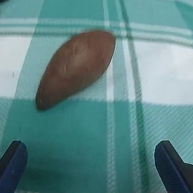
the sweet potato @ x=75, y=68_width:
3.6 centimeters
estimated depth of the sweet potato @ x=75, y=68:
14.0 centimeters
